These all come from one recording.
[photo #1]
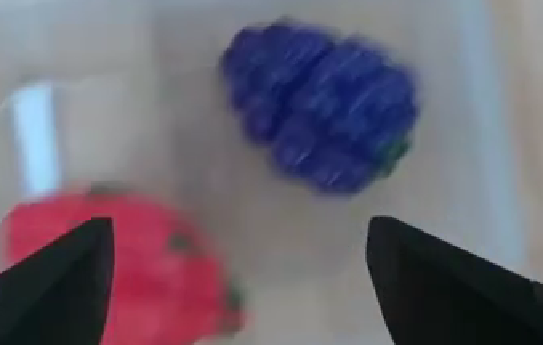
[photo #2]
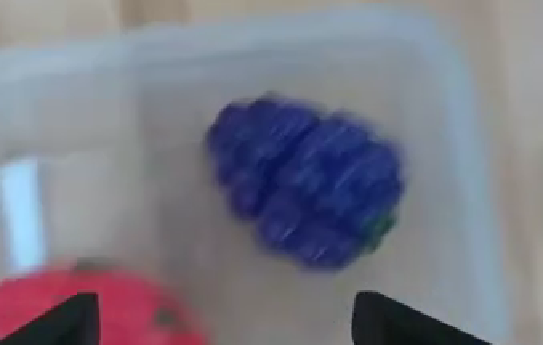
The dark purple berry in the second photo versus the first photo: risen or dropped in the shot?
dropped
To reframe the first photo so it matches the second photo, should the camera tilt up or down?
up
